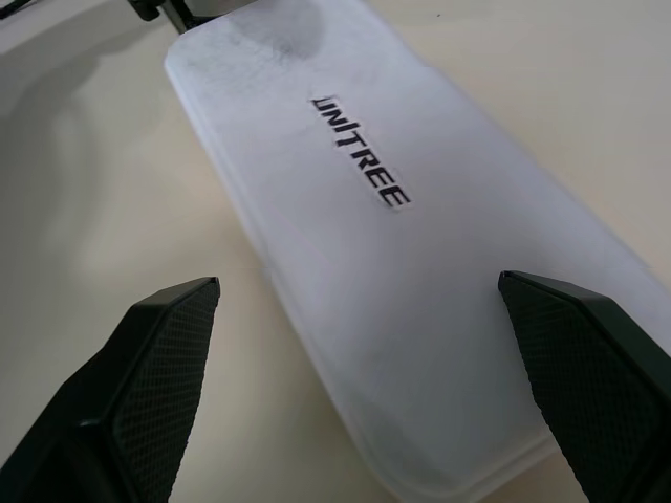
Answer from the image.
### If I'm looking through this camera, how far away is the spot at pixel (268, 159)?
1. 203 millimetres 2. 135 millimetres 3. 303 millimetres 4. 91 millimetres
2

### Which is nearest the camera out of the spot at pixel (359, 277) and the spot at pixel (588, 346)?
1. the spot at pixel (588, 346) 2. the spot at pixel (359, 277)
1

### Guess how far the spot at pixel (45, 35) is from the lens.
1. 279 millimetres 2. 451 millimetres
1

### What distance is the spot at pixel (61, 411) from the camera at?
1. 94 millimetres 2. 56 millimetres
2

